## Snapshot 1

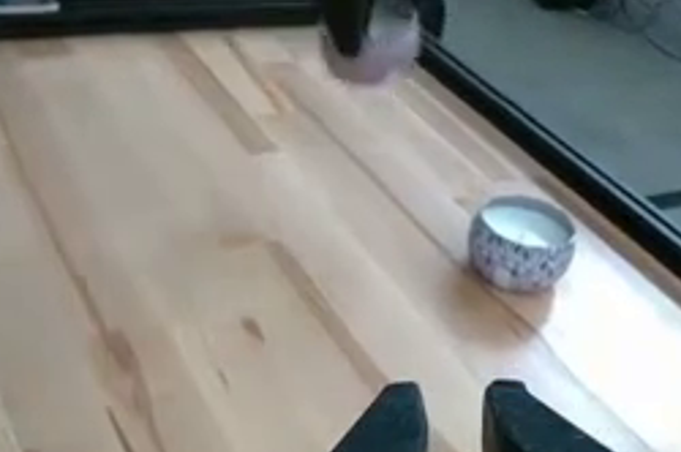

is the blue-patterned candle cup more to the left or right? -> right
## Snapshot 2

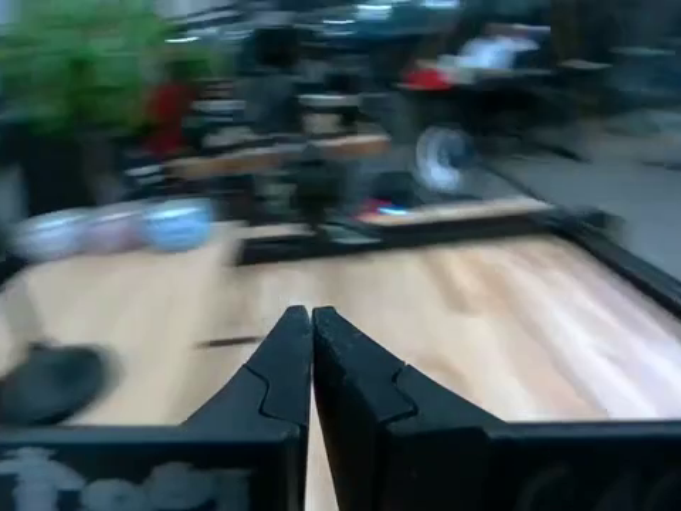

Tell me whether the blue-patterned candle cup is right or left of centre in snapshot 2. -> left
